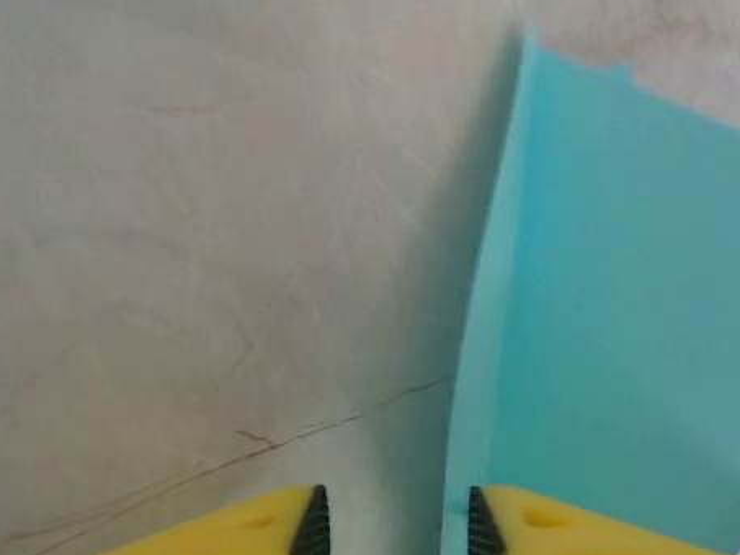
Q: From where this photo was taken, how far away is the spot at (570, 128)?
A: 13.6 centimeters B: 20.9 centimeters
A: A
Q: Distance of the paper plane at (664, 355) from the lens?
A: 7.7 centimeters B: 13.3 centimeters
A: B
Q: From where this photo was taken, how far away is the spot at (464, 237)?
A: 27.8 centimeters B: 12.9 centimeters
A: B
Q: what is distance of the spot at (668, 213) to the camera
A: 7.2 centimeters B: 13.4 centimeters
A: B
Q: Tell me the distance from the viewpoint to the spot at (526, 227).
A: 82.7 centimeters B: 25.1 centimeters C: 45.6 centimeters D: 13.8 centimeters
A: D
Q: Guess how far the spot at (456, 286) is from the lens.
A: 13.0 centimeters B: 27.5 centimeters
A: A
Q: please estimate depth for the spot at (396, 268)
A: 26.1 centimeters B: 11.8 centimeters C: 39.0 centimeters D: 17.5 centimeters
A: B
